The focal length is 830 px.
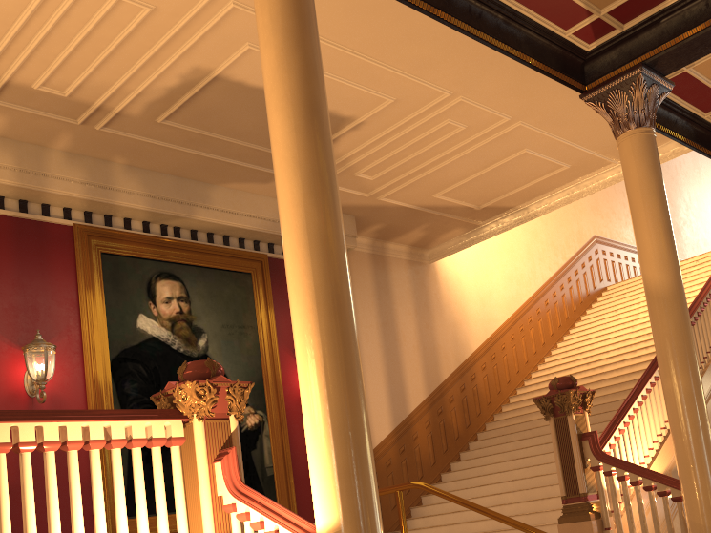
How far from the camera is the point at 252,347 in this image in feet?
33.5

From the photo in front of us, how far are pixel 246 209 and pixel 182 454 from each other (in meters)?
5.49

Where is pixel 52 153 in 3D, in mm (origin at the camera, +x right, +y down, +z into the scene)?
(-3062, -1106, 8850)

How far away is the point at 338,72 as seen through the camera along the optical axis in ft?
26.9

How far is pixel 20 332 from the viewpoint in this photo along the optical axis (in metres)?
8.39

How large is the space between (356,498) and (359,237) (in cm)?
849

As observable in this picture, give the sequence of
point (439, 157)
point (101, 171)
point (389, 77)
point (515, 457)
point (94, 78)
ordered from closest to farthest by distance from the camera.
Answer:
point (94, 78) → point (389, 77) → point (101, 171) → point (439, 157) → point (515, 457)

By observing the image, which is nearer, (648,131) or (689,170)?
(648,131)

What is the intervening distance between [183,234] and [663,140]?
19.8ft

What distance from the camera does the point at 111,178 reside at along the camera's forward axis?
9.22 metres

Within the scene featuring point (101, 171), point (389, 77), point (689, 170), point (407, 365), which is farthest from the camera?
point (689, 170)

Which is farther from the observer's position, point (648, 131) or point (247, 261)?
point (247, 261)

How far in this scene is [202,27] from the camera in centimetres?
728

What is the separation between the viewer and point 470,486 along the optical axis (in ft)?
37.4

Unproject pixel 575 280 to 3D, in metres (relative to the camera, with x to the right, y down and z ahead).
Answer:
(4.39, 0.28, 16.50)

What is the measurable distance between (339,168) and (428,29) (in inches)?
108

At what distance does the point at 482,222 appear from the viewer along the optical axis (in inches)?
495

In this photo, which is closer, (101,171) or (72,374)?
(72,374)

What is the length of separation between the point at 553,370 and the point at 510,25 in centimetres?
805

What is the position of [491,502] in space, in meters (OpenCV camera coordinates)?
(1.82, 3.07, 10.48)

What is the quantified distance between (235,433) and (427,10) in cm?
359

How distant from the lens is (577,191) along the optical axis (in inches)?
458

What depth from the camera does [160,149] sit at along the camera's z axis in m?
9.17
